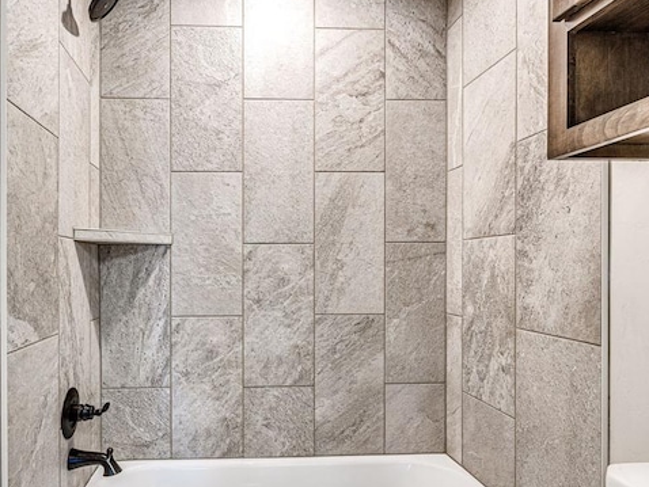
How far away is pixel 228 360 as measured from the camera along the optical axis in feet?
7.00

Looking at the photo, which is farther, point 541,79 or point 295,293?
point 295,293

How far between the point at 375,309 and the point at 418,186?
0.52m

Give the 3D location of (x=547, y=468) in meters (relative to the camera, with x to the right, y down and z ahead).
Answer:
(0.59, 0.60, 1.50)

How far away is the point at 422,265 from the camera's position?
2.26 m

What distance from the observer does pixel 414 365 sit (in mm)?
2236

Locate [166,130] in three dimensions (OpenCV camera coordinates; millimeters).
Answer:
(-606, -430, 2140)

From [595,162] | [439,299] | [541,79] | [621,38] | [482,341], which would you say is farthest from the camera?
[439,299]

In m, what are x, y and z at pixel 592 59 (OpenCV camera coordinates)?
(0.49, -0.34, 1.09)

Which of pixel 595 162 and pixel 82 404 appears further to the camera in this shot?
pixel 82 404

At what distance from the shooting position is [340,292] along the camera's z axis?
2.21 meters

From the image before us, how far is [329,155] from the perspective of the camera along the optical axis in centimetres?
222

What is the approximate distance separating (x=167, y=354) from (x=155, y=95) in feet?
3.26

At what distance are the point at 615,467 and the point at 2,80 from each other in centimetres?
144

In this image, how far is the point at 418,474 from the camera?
212cm

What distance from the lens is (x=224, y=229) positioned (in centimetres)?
215

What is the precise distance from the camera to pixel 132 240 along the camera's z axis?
1861 mm

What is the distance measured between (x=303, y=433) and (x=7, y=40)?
1647 mm

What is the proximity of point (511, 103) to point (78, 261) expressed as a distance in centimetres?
144

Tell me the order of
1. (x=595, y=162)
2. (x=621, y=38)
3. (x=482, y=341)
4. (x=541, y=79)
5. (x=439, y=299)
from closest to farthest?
1. (x=621, y=38)
2. (x=595, y=162)
3. (x=541, y=79)
4. (x=482, y=341)
5. (x=439, y=299)

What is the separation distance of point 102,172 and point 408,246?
1216mm

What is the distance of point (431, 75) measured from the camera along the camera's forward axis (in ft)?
7.55
